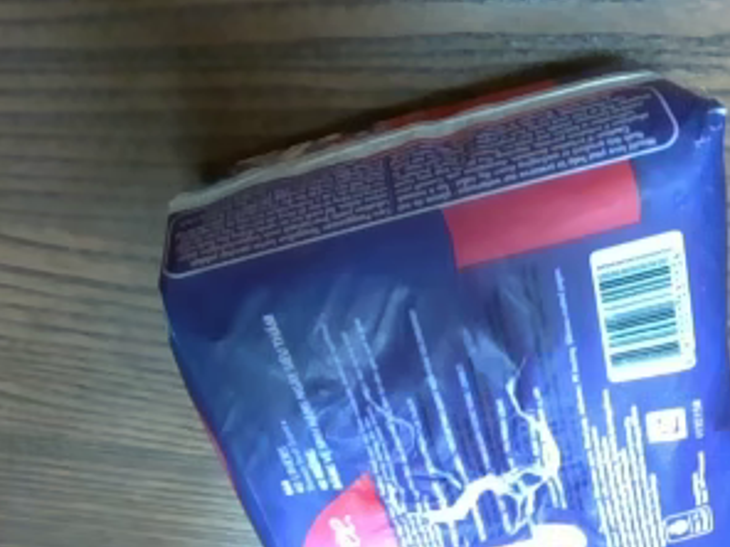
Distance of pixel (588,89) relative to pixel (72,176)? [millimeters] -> 132 millimeters
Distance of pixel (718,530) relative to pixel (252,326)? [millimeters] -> 124 millimeters
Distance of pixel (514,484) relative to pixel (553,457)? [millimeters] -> 11 millimeters
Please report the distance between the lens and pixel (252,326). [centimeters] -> 16.6 centimeters
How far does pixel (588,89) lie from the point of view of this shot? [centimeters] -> 17.2 centimeters
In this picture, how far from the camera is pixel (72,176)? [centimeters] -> 21.3 centimeters
